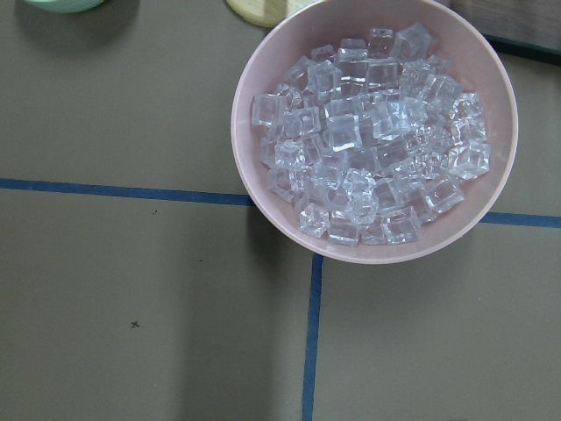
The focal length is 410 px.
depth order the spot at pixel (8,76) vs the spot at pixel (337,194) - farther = spot at pixel (8,76)
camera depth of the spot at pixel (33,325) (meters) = 0.391
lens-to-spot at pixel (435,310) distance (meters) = 0.368
